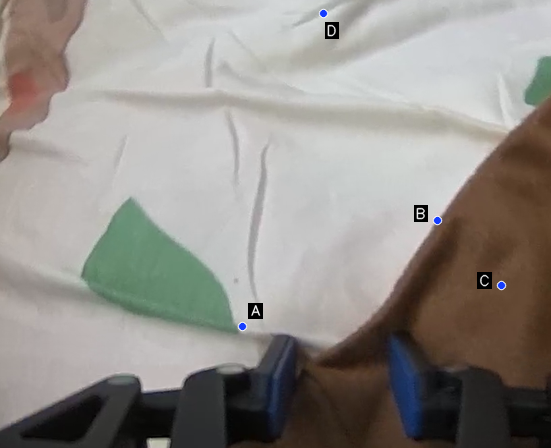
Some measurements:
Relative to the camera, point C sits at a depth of 0.146 m.
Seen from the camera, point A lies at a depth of 0.170 m.
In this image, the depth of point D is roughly 0.250 m.
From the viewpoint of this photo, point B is 0.169 m away.
